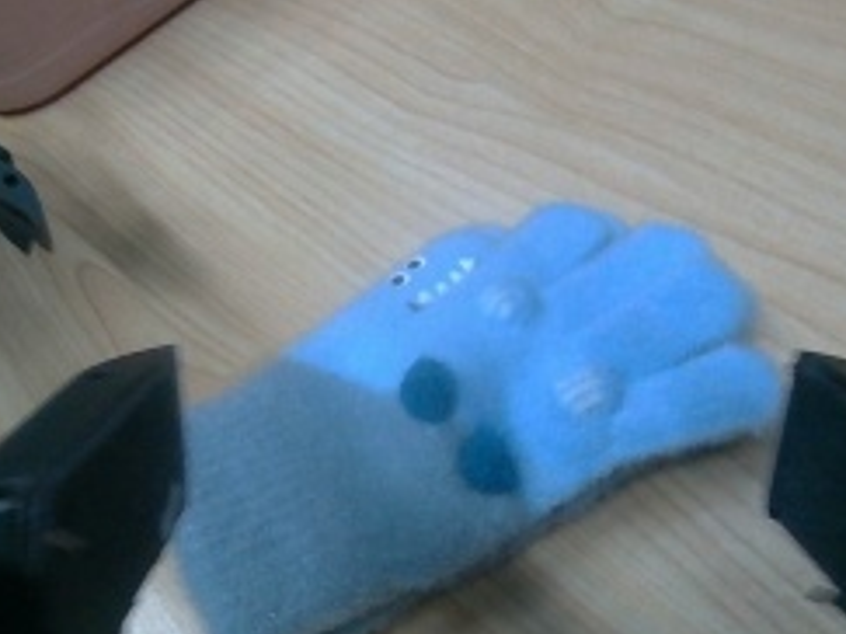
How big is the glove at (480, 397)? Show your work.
Actual span ≈ 13.0 cm
Opposite edges: (179, 556), (727, 268)
Apparent span = √((727 - 179)² + (556 - 268)²) = 619 px
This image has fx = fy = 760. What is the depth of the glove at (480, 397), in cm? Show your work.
Distance from the camera = focal length × actual span / apparent span = 760 × 13.0 / 619 = 16.0 cm
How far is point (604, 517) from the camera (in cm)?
16.3
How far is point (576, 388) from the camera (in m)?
0.158
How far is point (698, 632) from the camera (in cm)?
14.8
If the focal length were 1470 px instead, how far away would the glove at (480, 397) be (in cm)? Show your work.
Distance from the camera = focal length × actual span / apparent span = 1470 × 13.0 / 619 = 30.9 cm
